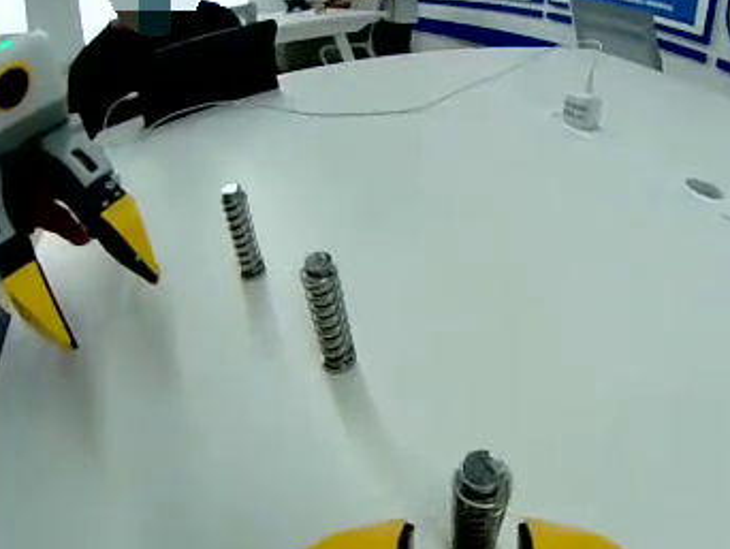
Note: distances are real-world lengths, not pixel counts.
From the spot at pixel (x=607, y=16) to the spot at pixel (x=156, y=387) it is 173.9 centimeters.
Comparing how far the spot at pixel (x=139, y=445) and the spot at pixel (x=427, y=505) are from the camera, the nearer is the spot at pixel (x=427, y=505).
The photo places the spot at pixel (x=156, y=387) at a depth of 20.7 centimeters.
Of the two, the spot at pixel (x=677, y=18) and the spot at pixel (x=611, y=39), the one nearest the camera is the spot at pixel (x=611, y=39).
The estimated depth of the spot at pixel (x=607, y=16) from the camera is 126.9 centimeters.
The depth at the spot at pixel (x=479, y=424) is 17.2 centimeters.
